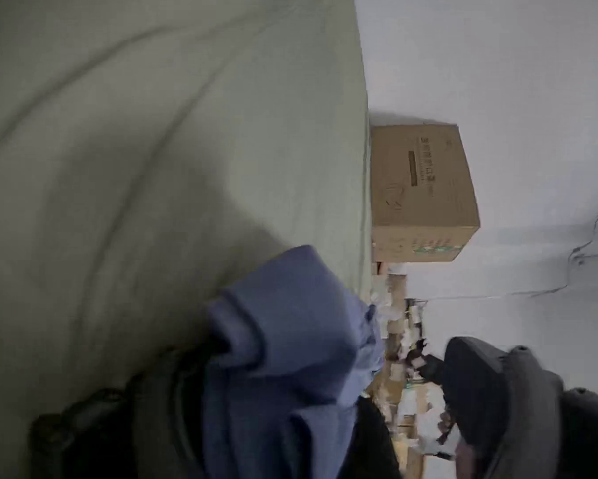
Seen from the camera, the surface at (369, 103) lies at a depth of 110.8 cm.
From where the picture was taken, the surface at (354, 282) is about 53.6 cm away.
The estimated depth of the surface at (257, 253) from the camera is 15.2 cm.
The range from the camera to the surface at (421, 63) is 80.8 cm.
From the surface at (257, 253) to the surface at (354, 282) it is 42.0 cm.
